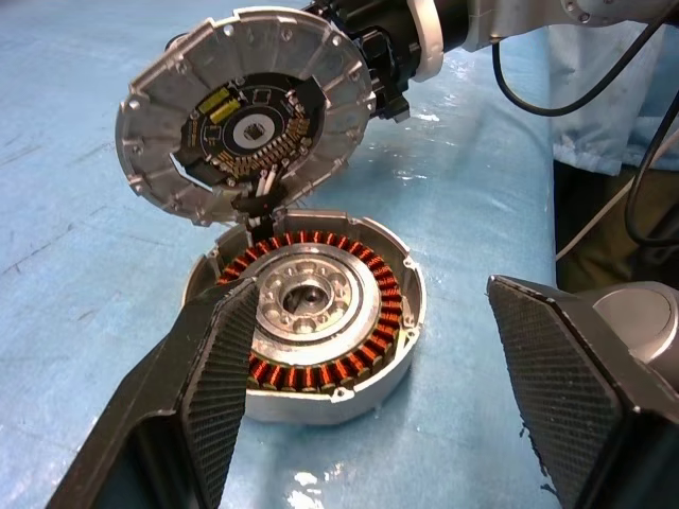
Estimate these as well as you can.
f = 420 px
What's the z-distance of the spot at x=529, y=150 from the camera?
Roughly 27.8 cm
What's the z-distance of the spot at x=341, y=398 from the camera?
Roughly 13.5 cm
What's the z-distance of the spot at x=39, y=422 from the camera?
Roughly 15.3 cm
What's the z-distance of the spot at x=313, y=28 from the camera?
Roughly 13.0 cm
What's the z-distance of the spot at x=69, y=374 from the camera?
Roughly 16.6 cm
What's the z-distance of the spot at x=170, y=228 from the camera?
Roughly 22.3 cm
